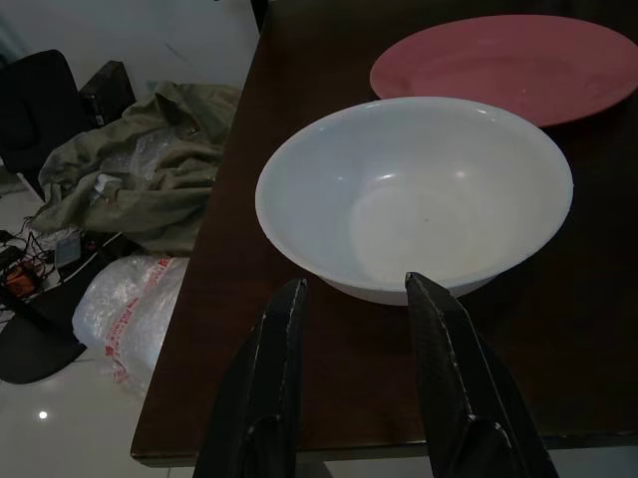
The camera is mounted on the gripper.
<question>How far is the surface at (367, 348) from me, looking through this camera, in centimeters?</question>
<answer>about 20.5 centimeters</answer>
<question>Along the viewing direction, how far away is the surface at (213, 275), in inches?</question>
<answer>about 10.0 inches</answer>
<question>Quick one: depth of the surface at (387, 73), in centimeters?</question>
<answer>about 35.6 centimeters</answer>
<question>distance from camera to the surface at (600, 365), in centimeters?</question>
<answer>about 17.9 centimeters</answer>
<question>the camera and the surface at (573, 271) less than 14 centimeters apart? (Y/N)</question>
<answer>N</answer>
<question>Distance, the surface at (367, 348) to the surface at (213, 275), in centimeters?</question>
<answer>about 10.8 centimeters</answer>
